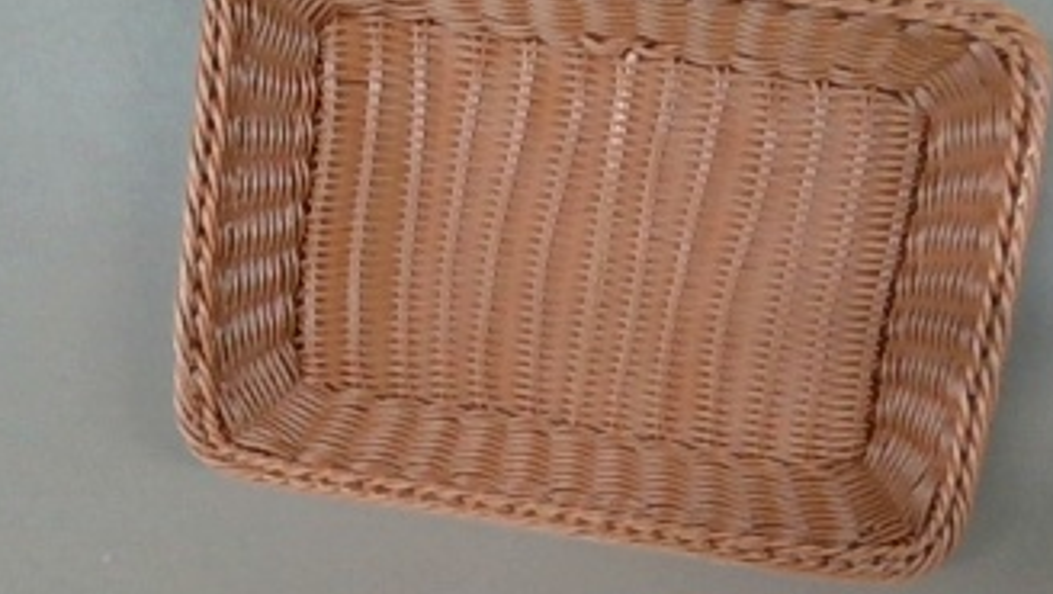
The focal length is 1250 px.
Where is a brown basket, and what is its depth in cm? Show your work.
Location: (617, 239)
Edge pixels: (191, 170), (1009, 303)
Size in the image = √((1009 - 191)² + (303 - 170)²) = 829 px
Physical size ≈ 34.4 cm
Distance from the camera = focal length × physical size / size in the image = 1250 × 34.4 / 829 = 51.9 cm
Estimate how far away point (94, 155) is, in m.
0.575
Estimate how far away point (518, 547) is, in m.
0.601
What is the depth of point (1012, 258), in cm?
50.7
